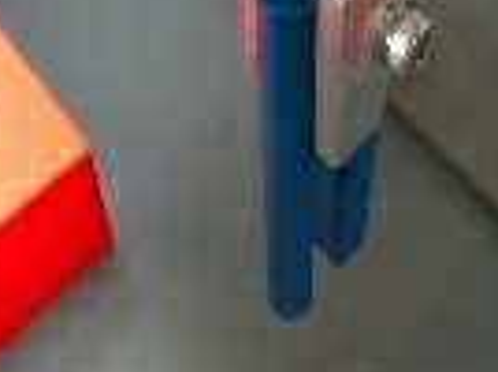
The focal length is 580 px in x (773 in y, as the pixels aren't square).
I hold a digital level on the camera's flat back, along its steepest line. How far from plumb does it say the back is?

~52°

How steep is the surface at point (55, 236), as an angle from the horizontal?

~89°

